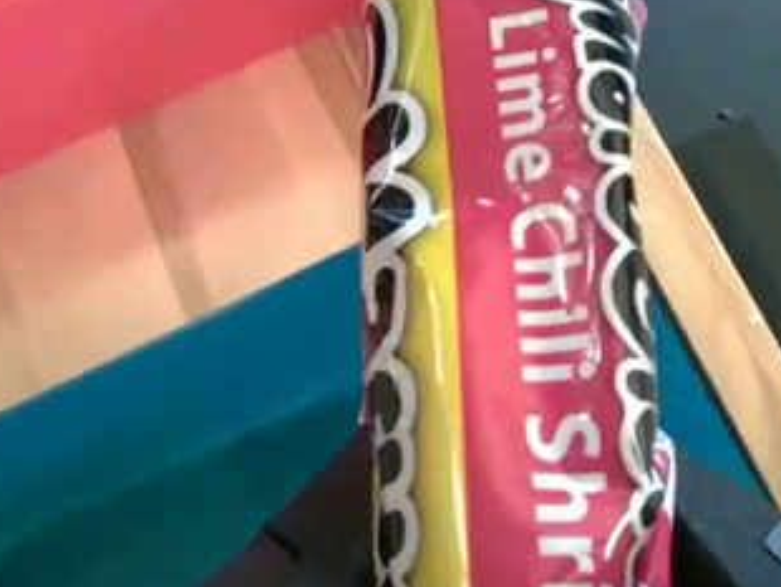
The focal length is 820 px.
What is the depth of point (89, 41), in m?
0.21
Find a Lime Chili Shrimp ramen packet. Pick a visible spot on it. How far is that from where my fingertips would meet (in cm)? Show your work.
Where the fingertips would meet: at (501, 459), depth ≈ 10.9 cm
Lime Chili Shrimp ramen packet: at (520, 447), depth ≈ 6.4 cm
Ahead = object depth - fingertip depth = 6.4 - 10.9 = -4.5 cm
Right of the fingertips ≈ -0.3 cm
Down from the fingertips ≈ -0.9 cm
Distance = √(ahead² + right² + down²) = √((-4.5)² + (-0.3)² + (-0.9)²) = 4.6 cm
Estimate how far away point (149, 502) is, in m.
0.21
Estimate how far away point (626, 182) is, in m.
0.07
